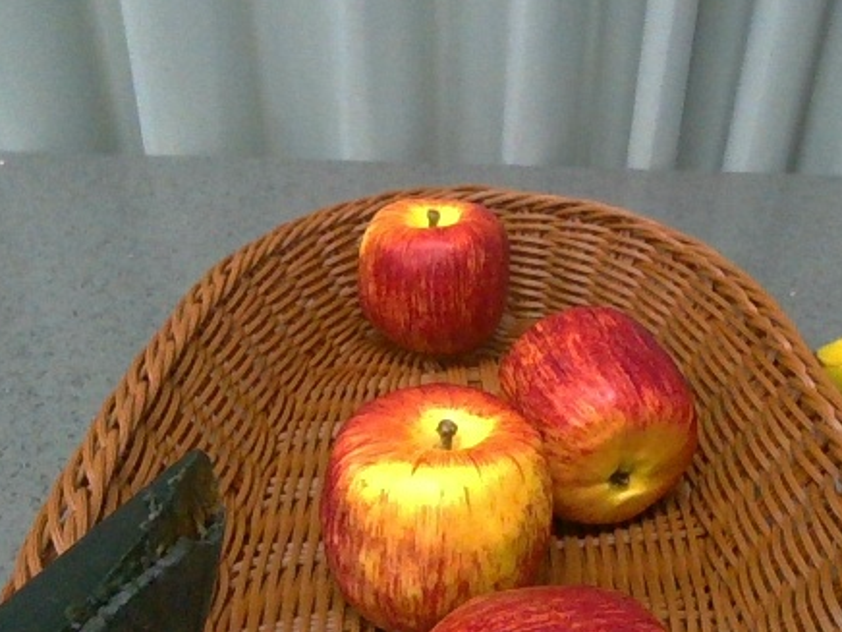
Operator: From the jaws, how far left or right is the brown woven basket near column 267, row 356? [inches]
Robot: left 3.6
Operator: Find the distance between the brown woven basket near column 267, row 356 and the camera. [inches] Just the number.
Robot: 13.1
